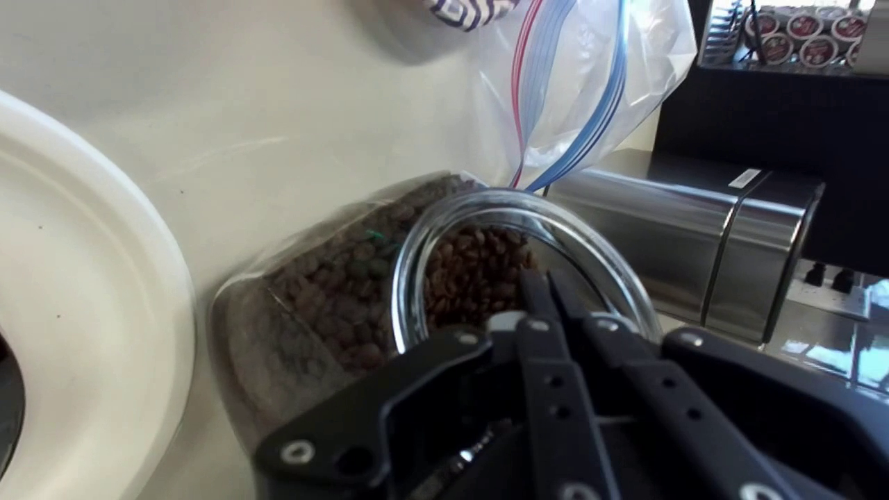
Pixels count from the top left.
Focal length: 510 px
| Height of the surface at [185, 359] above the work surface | 2.0 cm |
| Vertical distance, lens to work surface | 22.9 cm |
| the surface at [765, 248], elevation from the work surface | 19.2 cm |
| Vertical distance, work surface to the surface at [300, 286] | 7.9 cm |
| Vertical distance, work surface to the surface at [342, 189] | 0.0 cm |
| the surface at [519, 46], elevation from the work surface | 3.9 cm |
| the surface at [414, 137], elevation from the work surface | 0.0 cm |
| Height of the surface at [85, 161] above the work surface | 2.0 cm |
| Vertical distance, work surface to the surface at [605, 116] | 9.0 cm |
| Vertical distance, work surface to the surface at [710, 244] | 15.4 cm |
